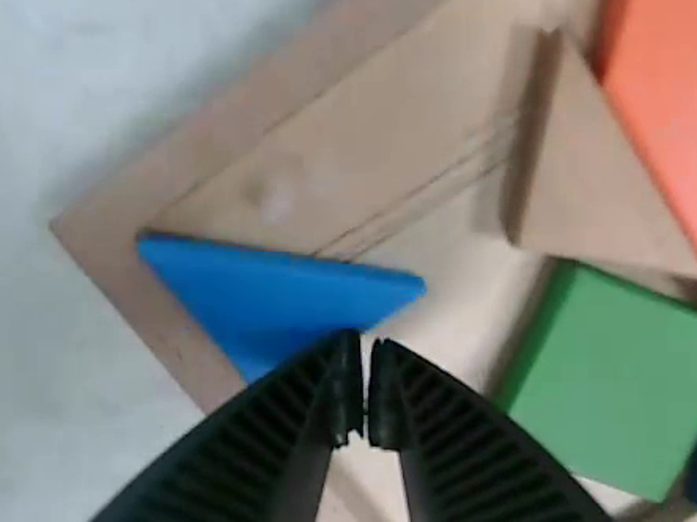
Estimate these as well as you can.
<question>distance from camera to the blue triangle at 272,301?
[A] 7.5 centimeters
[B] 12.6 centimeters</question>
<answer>B</answer>
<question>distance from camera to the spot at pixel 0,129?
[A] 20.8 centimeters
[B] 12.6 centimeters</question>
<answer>B</answer>
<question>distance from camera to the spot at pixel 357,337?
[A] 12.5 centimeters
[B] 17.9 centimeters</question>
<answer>A</answer>
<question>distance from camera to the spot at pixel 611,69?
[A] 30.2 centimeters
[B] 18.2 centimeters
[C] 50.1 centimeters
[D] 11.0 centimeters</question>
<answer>D</answer>
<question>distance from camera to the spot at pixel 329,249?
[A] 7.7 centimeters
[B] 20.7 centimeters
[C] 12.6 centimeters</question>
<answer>C</answer>
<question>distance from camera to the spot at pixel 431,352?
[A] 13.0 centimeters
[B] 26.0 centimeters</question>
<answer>A</answer>
